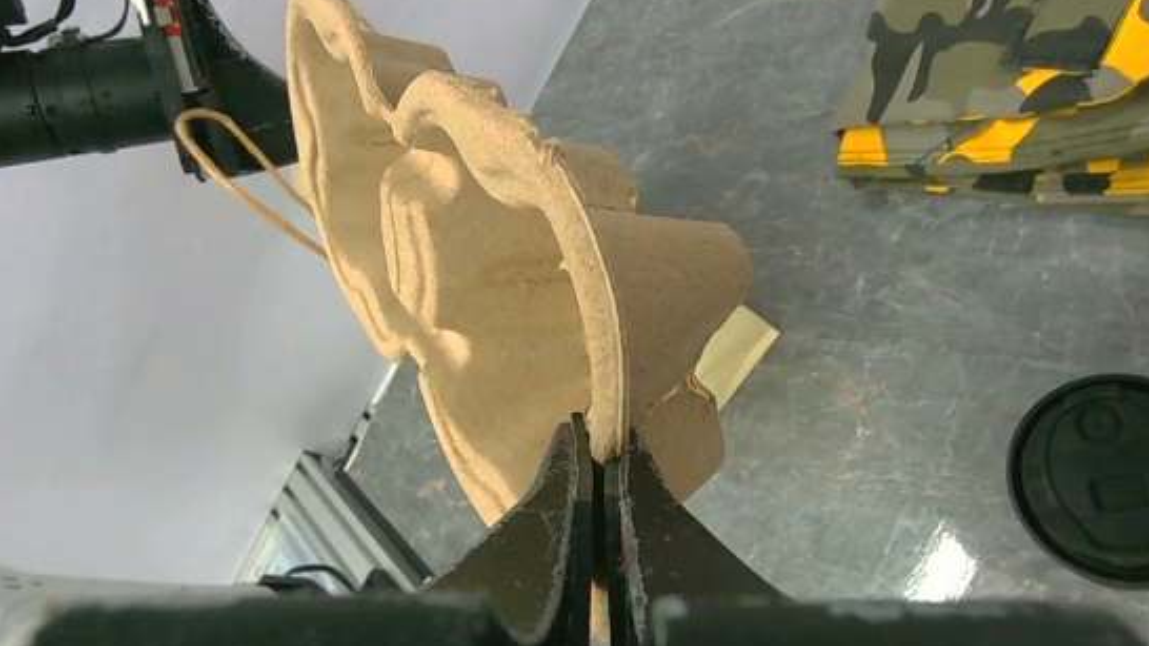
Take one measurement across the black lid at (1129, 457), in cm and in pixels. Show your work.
Actual span ≈ 8.5 cm
Edges: (1129, 377), (1129, 586)
Span in the image = 586 − 377 = 209 px
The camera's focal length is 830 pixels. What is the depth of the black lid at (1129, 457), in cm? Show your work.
Distance = focal length × actual span ÷ span in the image = 830 × 8.5 ÷ 209 = 33.8 cm
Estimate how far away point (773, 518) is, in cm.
54.0
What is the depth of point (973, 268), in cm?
51.0
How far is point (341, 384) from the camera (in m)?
0.923
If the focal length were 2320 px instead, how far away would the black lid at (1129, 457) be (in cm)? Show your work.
Distance = focal length × actual span ÷ span in the image = 2320 × 8.5 ÷ 209 = 94.4 cm
